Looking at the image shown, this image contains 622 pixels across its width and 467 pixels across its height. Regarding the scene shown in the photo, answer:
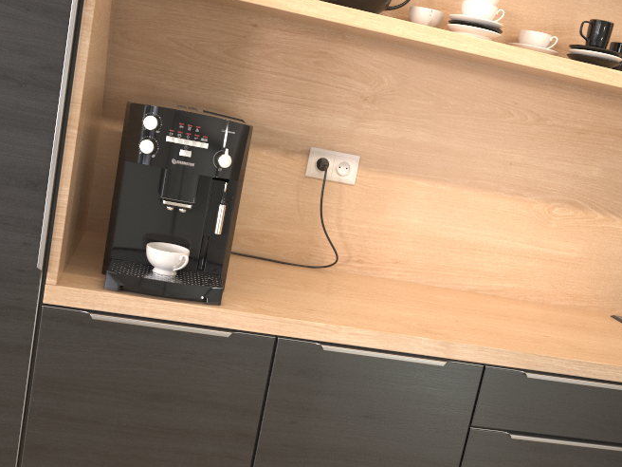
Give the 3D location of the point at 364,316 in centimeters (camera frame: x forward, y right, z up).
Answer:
(200, 13, -20)

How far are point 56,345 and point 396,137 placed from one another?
1127 millimetres

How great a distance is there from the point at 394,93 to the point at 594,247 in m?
0.80

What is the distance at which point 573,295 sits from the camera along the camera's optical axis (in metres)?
2.60

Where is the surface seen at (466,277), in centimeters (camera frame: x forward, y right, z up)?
(254, 47, -13)

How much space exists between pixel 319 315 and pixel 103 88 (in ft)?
2.74

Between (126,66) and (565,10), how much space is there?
49.0 inches

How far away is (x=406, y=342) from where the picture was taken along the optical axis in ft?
6.26

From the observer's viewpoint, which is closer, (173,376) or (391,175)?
(173,376)

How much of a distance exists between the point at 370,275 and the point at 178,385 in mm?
821

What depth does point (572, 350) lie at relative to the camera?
6.77 feet

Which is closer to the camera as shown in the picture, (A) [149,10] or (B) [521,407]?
(B) [521,407]

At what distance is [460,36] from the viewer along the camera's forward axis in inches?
83.9

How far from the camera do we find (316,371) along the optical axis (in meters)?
1.89

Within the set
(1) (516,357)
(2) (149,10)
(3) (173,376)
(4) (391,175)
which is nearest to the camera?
(3) (173,376)

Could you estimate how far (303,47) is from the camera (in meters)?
2.33

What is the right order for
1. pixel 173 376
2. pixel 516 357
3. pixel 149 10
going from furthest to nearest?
pixel 149 10 > pixel 516 357 > pixel 173 376

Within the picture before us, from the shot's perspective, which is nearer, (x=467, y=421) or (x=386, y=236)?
(x=467, y=421)

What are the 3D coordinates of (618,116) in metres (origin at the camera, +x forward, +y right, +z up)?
(2.51, 0.92, 0.35)

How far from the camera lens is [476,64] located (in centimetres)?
241

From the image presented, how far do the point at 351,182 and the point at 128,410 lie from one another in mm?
941

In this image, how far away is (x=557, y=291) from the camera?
2591mm

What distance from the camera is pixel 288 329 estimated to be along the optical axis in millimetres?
1859
